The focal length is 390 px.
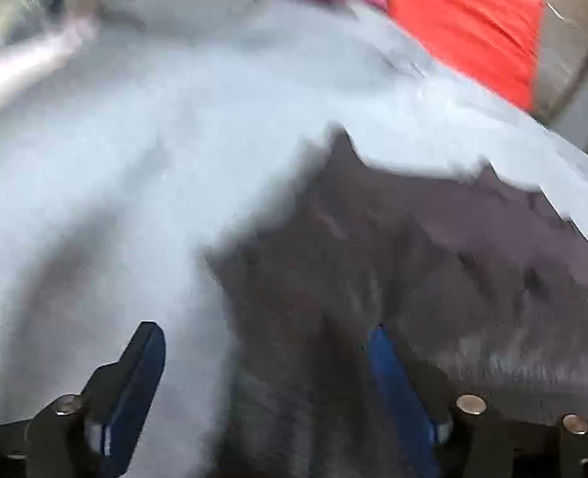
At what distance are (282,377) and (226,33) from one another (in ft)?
1.447

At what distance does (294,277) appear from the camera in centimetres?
16.7

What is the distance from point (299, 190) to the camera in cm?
22.9

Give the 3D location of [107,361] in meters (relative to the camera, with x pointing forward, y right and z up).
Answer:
(0.163, -0.088, -0.060)

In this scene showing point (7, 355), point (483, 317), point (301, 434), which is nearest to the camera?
point (301, 434)

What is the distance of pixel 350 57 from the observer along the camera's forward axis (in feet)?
1.550

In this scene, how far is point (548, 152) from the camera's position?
0.558 m

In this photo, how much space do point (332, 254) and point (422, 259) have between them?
0.205 feet

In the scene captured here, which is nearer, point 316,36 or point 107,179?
point 107,179

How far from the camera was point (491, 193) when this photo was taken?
0.319 metres

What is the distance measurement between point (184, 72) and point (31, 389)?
0.331 meters

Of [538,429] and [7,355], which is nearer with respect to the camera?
[538,429]

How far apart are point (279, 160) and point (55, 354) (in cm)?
21.3

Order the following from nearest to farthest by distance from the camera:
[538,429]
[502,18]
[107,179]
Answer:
1. [538,429]
2. [107,179]
3. [502,18]

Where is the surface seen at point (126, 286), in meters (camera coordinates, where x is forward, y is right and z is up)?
(0.191, -0.089, -0.026)

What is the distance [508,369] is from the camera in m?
0.163

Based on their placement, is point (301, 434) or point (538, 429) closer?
point (538, 429)

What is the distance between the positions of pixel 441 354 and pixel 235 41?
1.409ft

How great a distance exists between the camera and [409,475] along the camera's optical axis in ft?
0.392

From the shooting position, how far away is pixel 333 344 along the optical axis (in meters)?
0.150

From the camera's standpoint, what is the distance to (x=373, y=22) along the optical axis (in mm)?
529

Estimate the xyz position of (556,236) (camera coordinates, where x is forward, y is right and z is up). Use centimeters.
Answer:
(29.6, 24.2, 0.0)

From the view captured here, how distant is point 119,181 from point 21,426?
0.200 meters
